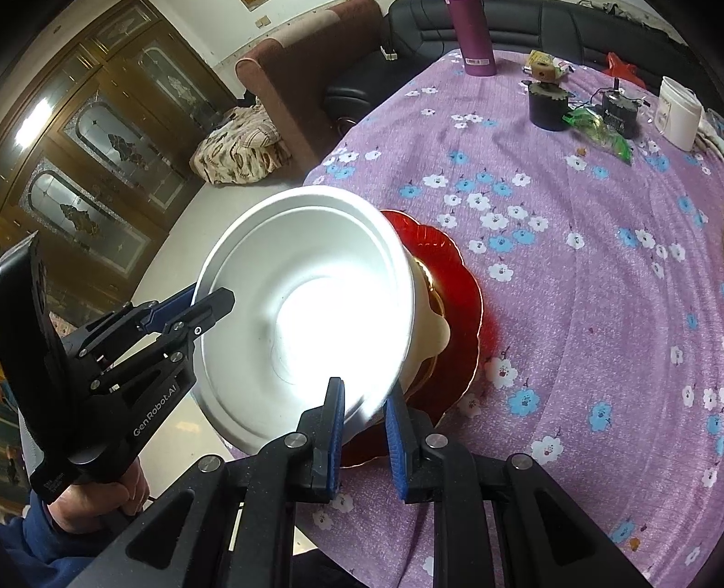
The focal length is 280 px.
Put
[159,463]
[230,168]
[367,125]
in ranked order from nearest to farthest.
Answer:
[367,125] → [159,463] → [230,168]

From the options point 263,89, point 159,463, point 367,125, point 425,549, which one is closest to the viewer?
point 425,549

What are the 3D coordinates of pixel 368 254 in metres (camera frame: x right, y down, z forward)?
(0.004, -0.023, 0.159)

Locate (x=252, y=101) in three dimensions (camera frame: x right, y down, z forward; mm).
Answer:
(-979, -1771, 2001)

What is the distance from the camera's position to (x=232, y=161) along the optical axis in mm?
1755

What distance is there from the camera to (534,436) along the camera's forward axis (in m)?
0.16

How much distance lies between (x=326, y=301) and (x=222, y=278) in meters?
0.08

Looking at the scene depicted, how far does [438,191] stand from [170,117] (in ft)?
10.53

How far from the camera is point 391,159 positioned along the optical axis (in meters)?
0.33

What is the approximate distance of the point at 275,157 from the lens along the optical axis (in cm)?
143.5

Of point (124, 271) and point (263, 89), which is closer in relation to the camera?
point (263, 89)

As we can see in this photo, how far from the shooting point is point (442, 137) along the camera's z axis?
325 millimetres

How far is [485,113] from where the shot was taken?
32.8 centimetres

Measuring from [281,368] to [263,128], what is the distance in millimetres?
1509

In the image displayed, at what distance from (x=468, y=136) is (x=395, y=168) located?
0.11m

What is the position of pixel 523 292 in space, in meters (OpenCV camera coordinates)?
(0.137, -0.003, 0.213)

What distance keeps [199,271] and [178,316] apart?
200.2cm

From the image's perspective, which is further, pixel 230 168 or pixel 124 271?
pixel 124 271

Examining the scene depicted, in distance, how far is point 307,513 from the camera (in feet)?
0.60

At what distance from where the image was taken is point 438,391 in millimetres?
168

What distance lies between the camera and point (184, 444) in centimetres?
127.0

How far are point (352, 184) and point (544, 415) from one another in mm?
315

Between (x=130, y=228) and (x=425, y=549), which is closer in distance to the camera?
(x=425, y=549)
